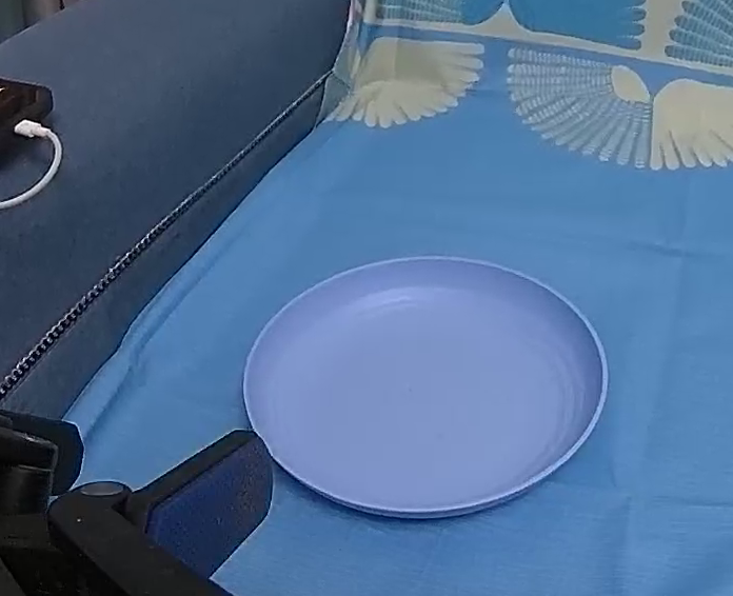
Operator: For this image, determine the depth of the point at column 606, row 284. Report lengths in cm.
Robot: Approximately 50.9 centimetres
Operator: The point at column 127, row 382 and the point at column 428, row 531: distance? Report lengths in cm.
Robot: Approximately 20.8 centimetres
Operator: which of the empty lilac plate at column 283, row 394 and the point at column 237, row 261 does the camera see from farther away
Not visible? Then just say "n/a".
Robot: The point at column 237, row 261
